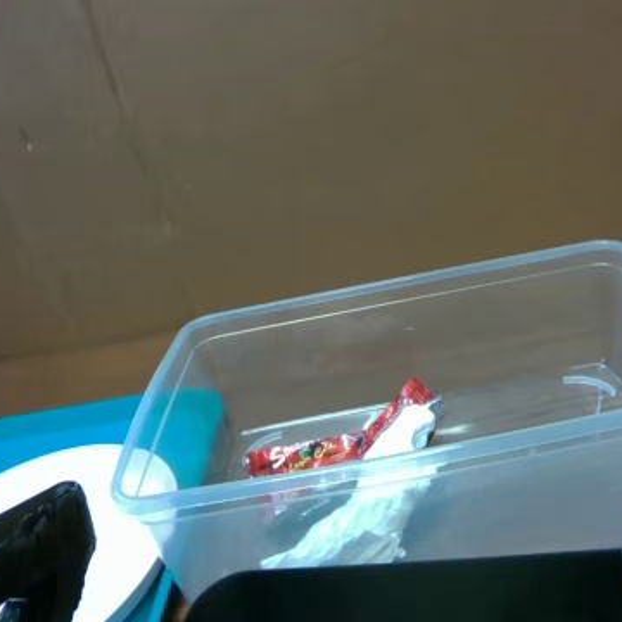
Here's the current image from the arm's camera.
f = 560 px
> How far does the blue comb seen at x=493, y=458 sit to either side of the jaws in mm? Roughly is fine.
can't see any blue comb
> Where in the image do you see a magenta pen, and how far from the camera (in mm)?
not found
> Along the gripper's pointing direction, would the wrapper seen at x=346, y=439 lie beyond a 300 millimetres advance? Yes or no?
no
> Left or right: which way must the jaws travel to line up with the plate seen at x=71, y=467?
left
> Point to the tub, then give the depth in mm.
x=500, y=398, 413 millimetres
